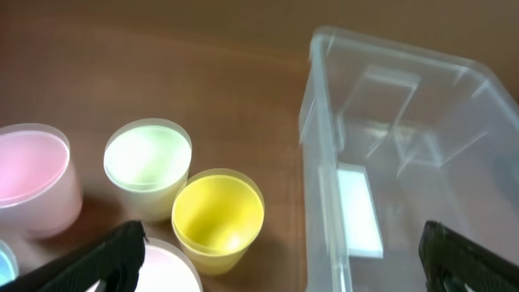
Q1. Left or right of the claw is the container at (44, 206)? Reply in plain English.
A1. Confirmed: left.

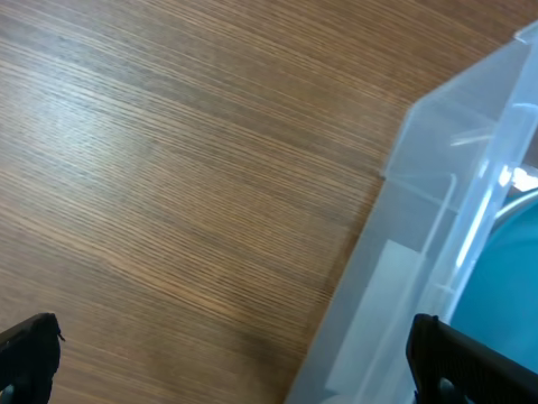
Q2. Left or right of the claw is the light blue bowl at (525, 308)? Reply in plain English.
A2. Confirmed: right.

